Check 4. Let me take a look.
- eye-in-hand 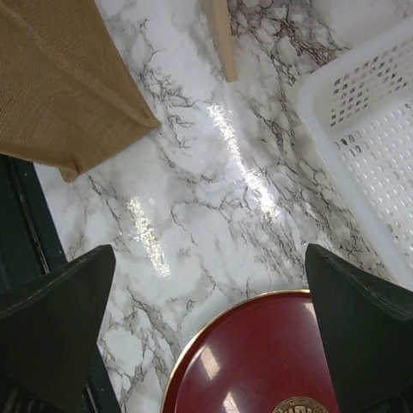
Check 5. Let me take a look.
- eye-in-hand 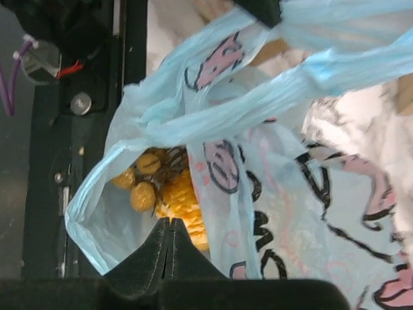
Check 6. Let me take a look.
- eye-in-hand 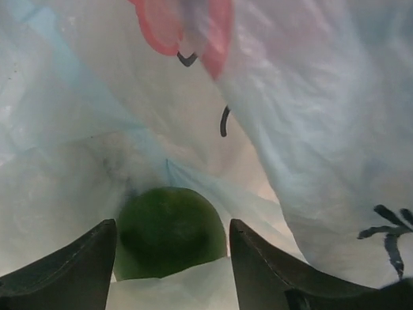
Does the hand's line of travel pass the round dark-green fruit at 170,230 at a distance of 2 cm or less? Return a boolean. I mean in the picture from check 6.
True
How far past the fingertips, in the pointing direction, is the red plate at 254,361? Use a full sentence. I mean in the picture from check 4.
The approach-axis offset between the TCP and the red plate at 254,361 is 3 cm.
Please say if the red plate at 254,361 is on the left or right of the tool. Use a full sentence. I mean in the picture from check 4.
The red plate at 254,361 lies to the gripper's right.
